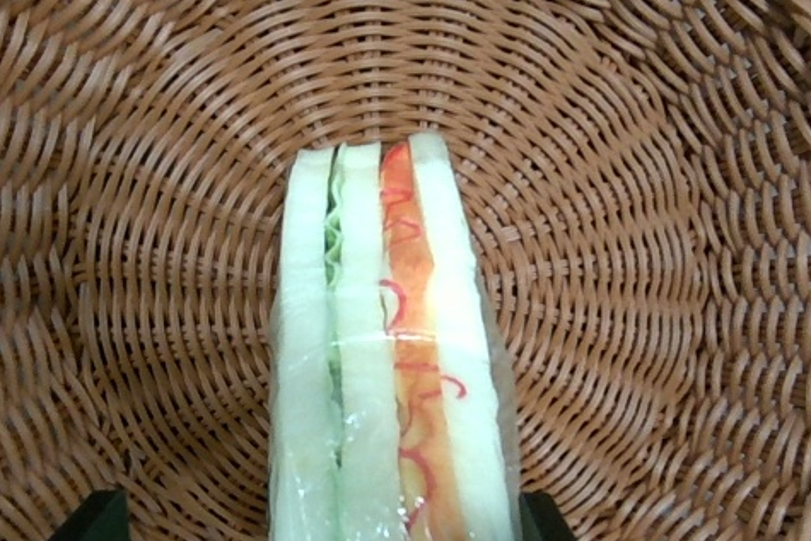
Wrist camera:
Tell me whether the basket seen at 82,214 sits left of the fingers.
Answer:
Yep
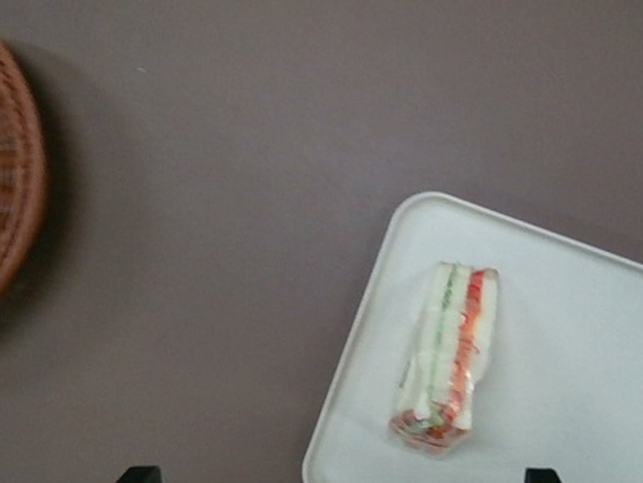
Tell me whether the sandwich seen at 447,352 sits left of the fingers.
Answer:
Nope
